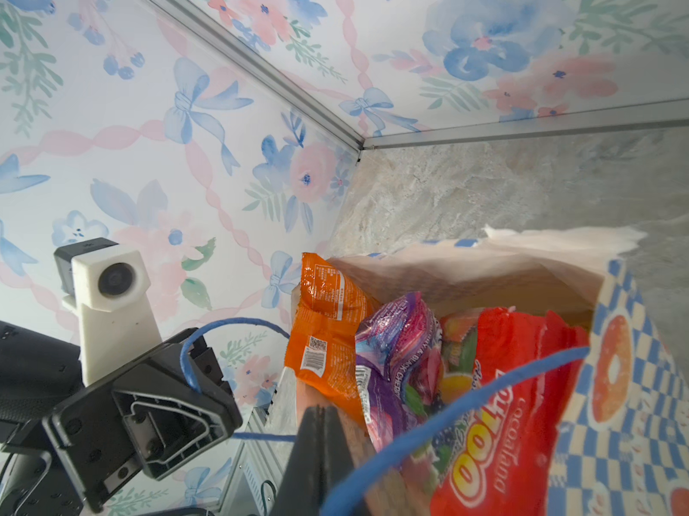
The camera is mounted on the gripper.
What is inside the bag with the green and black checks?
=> The bag's checks are blue and white; it holds colourful packets.
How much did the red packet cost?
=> The photo doesn't show what the red packet cost, so I can't tell.
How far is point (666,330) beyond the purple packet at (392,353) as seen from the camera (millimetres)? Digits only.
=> 93
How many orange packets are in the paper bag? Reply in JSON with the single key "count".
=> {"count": 1}
